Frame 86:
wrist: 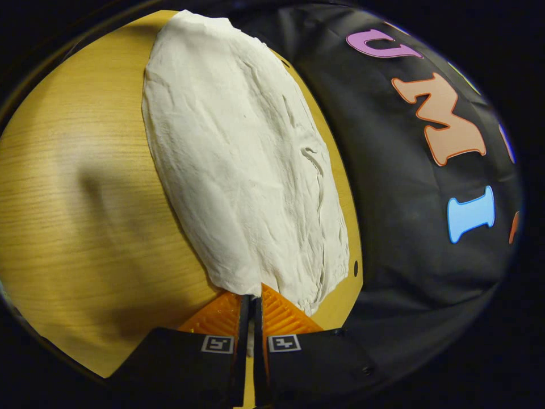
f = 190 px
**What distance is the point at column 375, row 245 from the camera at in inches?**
24.8

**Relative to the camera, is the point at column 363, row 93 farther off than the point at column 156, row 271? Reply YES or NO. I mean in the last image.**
YES

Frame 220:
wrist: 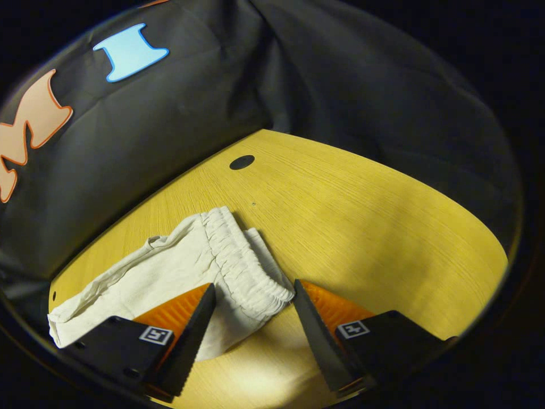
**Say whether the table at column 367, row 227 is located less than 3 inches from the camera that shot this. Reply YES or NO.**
NO

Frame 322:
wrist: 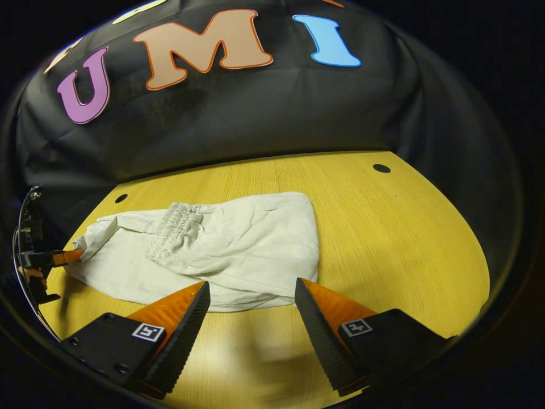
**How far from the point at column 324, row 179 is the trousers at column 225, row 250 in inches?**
13.2

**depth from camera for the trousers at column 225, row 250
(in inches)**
10.1

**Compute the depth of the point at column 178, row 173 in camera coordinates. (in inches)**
24.5

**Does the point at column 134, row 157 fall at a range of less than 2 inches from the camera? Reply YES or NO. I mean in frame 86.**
NO

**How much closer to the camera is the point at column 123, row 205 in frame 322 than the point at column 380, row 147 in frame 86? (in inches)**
3.5

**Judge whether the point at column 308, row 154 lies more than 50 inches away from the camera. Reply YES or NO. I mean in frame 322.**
NO

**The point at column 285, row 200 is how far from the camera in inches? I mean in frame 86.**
8.1

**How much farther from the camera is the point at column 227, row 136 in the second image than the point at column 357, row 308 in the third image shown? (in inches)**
15.8

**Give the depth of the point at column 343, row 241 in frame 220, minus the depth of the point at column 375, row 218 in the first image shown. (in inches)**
-18.8

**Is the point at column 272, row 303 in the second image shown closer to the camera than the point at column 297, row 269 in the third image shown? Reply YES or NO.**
YES

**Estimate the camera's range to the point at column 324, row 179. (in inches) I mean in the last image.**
18.4

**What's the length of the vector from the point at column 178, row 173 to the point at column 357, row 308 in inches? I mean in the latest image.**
28.0

